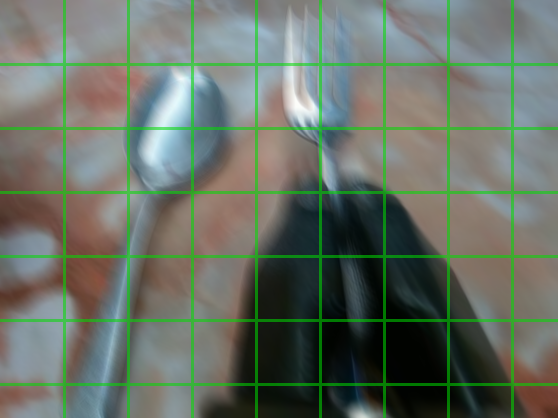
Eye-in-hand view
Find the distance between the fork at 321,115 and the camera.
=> Its depth is about 14.5cm.
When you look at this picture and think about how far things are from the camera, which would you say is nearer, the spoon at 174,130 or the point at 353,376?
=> The point at 353,376 is closer.
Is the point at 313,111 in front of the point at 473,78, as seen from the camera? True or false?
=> true
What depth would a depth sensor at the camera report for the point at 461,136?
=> The point at 461,136 sits about 14.1cm away.
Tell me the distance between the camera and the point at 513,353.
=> 8.7cm from the camera.
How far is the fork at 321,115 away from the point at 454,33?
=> Just about 11.6cm.
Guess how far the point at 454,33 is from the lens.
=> I'd estimate 19.8cm.
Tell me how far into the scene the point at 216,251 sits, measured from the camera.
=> I'd say 11.1cm.
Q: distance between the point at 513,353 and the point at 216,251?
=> Estimated: 8.6cm.
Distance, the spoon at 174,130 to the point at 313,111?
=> Straight line: 5.7cm.
